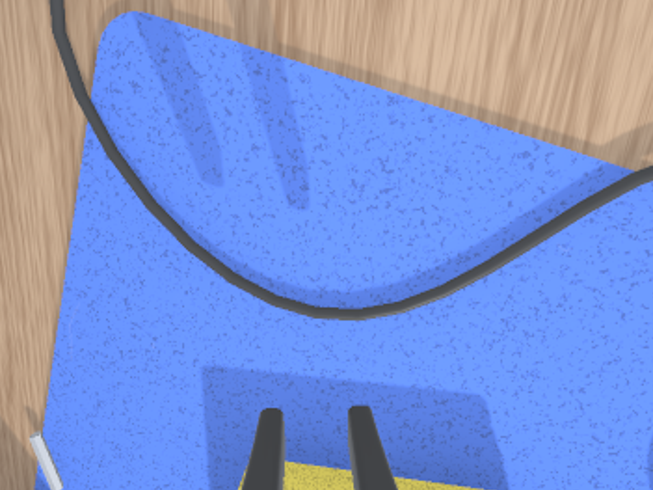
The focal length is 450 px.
Say how much deeper the spot at column 170, row 477 sits than the spot at column 488, row 248.
Close to 0.048 metres.
How far off is the spot at column 350, row 151 from the spot at column 64, row 17?
It's about 0.104 metres.
How far is the spot at column 224, row 278 from me, looking through this camera?
Its depth is about 0.159 metres.
Can you tell how far the spot at column 350, row 151 is from the camera?
0.144 metres or so.
How far from the camera would you say the spot at column 67, row 418 is?
The depth is 0.193 metres.
